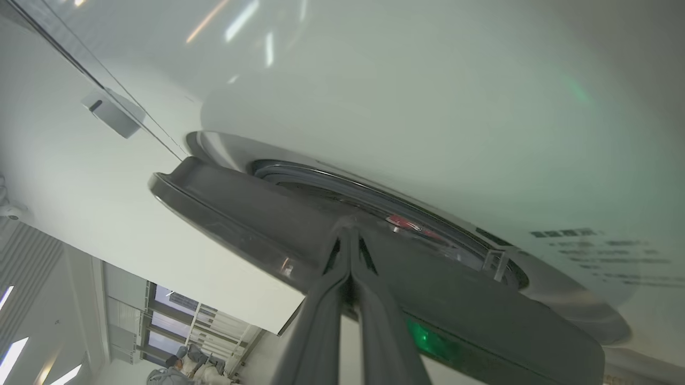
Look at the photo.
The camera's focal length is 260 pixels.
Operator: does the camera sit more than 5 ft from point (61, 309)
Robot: Yes.
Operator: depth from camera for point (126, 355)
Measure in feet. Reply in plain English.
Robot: Maybe 10.2 ft.
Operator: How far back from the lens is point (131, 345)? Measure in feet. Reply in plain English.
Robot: I'd estimate 9.9 ft.
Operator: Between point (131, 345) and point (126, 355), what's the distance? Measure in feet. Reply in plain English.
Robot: 0.7 ft
